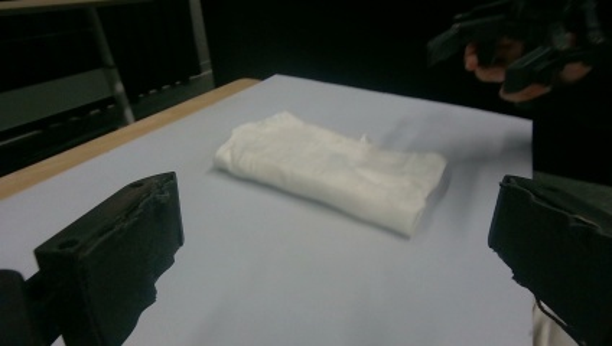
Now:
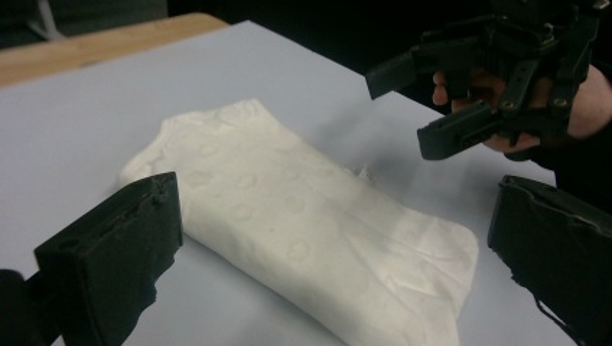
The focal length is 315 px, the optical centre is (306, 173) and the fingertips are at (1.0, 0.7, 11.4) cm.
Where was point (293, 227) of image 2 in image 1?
[316, 163]
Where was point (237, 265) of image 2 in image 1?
[285, 189]
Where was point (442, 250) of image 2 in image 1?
[419, 168]
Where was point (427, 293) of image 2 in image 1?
[406, 186]
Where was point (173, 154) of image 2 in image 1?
[241, 143]
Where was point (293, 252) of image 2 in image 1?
[316, 172]
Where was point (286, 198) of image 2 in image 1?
[310, 153]
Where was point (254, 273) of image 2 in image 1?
[296, 189]
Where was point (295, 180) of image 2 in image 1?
[315, 146]
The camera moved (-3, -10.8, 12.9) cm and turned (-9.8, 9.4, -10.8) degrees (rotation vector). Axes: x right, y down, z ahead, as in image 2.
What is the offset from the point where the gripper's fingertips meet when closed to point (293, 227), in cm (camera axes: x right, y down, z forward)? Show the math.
Same point in image 1: (316, 163)
Lens distortion: small
Without the rotation = (316, 163) rotated by (9.8, -9.4, 10.8) degrees = (271, 105)
Parallax in y = 105 - 227 = -122 px
Pixels from centre = 105 - 173 = -68 px
Depth = (focal length * move down - pixels from centre * move ahead) / parallax = (315 * (-10.8) - (-68) * 12.9) / (-122) = (-3402 - (-877.2)) / (-122) = -2524.8 / (-122) = 20.7 cm
Right of the camera = (x - centre x) * depth / focal length = (293 - 306) * 20.7 / 315 = -0.9 cm
Down from the camera = (y - centre y) * depth / focal length = (227 - 173) * 20.7 / 315 = 3.5 cm
From the fingertips = (right, down, depth) - fingertips = (-0.9, 3.5, 20.7) - (1.0, 0.7, 11.4) = (-1.9, 2.8, 9.3) cm
Would the fingertips close on that exact spot? no
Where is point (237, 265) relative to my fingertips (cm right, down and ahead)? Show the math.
Same point in image 1: (285, 189)
Lens distortion: small
Without the rotation = (285, 189) rotated by (9.8, -9.4, 10.8) degrees = (234, 125)
Parallax in y = 125 - 265 = -140 px
Pixels from centre = 125 - 173 = -48 px
Depth = (focal length * move down - pixels from centre * move ahead) / parallax = (315 * (-10.8) - (-48) * 12.9) / (-140) = (-3402 - (-619.2)) / (-140) = -2782.8 / (-140) = 19.9 cm
Right of the camera = (x - centre x) * depth / focal length = (237 - 306) * 19.9 / 315 = -4.4 cm
Down from the camera = (y - centre y) * depth / focal length = (265 - 173) * 19.9 / 315 = 5.8 cm
From the fingertips = (right, down, depth) - fingertips = (-4.4, 5.8, 19.9) - (1.0, 0.7, 11.4) = (-5.4, 5.1, 8.5) cm
Would the fingertips close on that exact spot? no
